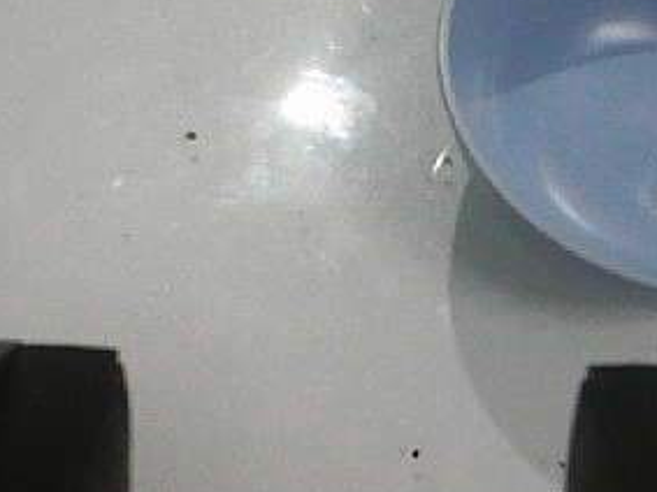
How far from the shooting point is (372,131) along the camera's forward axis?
345 millimetres

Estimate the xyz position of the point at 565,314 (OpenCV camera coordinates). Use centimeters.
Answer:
(6.6, 1.9, 31.9)

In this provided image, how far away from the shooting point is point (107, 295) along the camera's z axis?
1.068 ft

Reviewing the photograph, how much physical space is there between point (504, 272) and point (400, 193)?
0.127 ft

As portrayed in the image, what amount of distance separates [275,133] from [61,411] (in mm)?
246

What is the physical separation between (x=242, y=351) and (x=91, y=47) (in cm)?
11.4

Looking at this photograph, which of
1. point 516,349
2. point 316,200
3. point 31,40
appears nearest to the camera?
point 516,349

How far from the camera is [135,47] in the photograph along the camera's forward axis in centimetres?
35.9

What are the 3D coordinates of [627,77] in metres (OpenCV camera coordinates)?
(0.092, -0.052, 0.344)

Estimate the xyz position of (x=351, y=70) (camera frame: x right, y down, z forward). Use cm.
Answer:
(0.7, -5.5, 35.4)

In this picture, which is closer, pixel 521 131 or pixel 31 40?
pixel 521 131

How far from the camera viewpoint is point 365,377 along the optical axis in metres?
0.313

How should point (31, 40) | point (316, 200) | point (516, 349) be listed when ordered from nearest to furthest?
point (516, 349), point (316, 200), point (31, 40)

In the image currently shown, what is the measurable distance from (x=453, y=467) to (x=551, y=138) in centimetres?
10.2

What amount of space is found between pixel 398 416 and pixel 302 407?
0.084 feet

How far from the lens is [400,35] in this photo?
358 millimetres

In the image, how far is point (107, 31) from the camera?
0.363 m

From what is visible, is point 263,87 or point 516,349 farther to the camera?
point 263,87

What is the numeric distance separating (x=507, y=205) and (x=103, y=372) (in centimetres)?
17.6

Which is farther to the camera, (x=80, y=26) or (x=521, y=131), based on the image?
(x=80, y=26)

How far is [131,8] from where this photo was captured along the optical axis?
36.6 cm

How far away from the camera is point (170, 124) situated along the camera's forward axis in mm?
347

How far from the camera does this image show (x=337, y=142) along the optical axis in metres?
0.343
